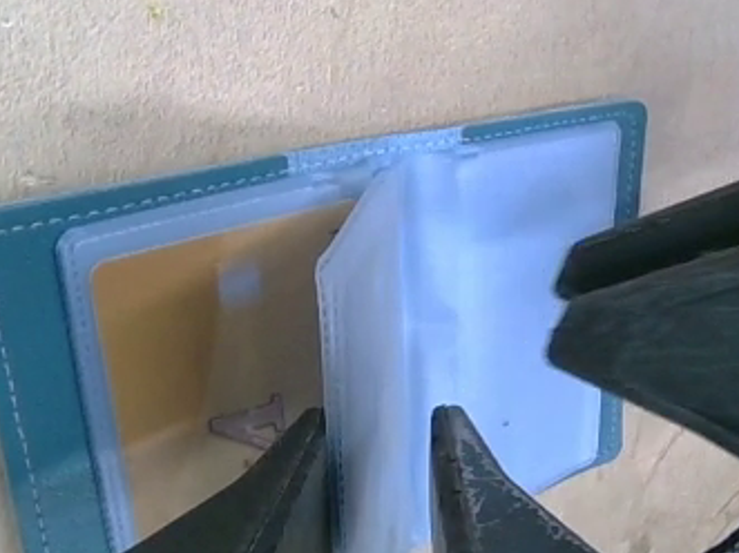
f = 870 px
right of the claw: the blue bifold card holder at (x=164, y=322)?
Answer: No.
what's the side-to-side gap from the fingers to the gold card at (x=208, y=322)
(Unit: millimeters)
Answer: Left 32 mm.
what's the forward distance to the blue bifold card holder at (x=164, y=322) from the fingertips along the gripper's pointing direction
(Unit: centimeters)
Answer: 1.6 cm.
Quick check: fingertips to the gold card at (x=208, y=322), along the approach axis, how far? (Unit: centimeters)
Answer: 1.9 cm.
